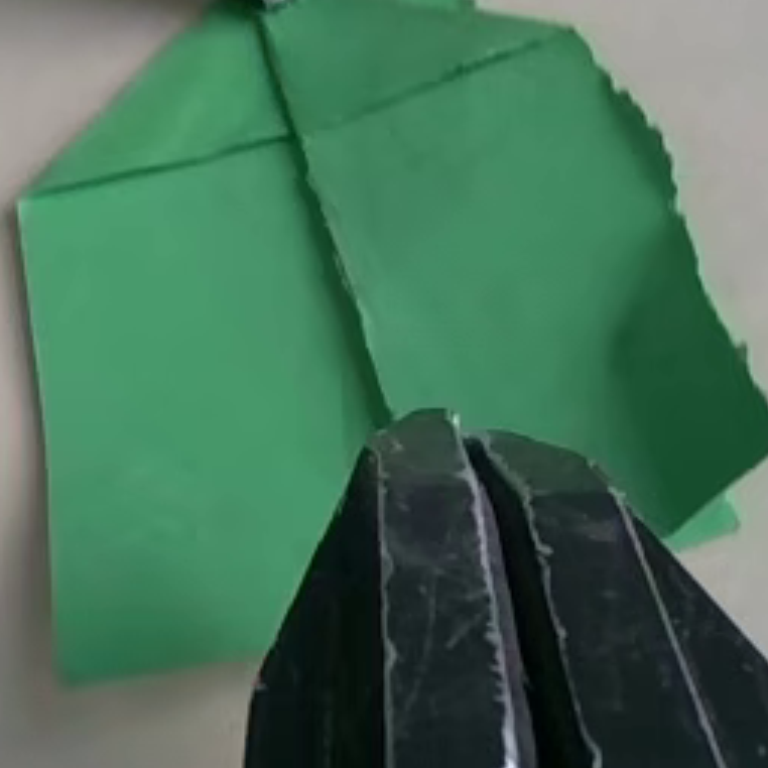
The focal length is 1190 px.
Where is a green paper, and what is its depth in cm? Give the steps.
Pixel: (379, 201)
Opposite edges: (32, 309), (661, 147)
Span in pixels = sqrt((661 - 32)^2 + (309 - 147)^2) = 650 px
Actual span ≈ 8.4 cm
Depth = focal length * actual span / span in pixels = 1190 * 8.4 / 650 = 15.4 cm
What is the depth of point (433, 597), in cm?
6.7
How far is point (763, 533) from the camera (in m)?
0.12
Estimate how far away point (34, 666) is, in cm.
12.6
